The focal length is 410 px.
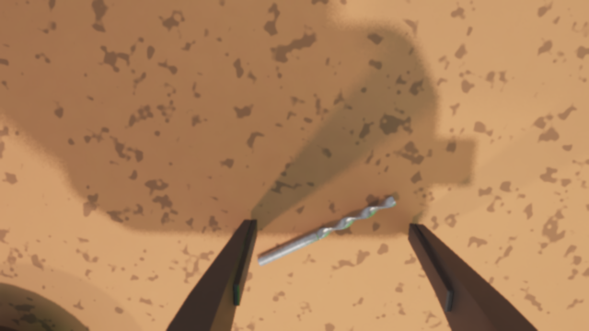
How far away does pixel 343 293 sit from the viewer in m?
0.141

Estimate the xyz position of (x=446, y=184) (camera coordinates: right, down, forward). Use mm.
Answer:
(48, 6, 129)

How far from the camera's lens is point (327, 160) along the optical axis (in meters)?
0.128

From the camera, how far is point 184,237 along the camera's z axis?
0.136 m

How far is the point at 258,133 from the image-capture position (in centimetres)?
12.6

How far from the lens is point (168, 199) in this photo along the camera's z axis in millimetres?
132

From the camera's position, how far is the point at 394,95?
12.1 centimetres

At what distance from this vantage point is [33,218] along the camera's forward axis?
135 mm

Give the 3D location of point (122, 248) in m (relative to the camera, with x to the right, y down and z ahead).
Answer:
(-0.058, 0.028, 0.138)

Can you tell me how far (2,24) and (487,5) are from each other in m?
0.139

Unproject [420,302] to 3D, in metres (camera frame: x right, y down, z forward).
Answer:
(0.044, 0.048, 0.142)

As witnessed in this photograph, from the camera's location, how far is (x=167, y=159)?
12.8 centimetres

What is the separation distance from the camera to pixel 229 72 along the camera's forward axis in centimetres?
12.0
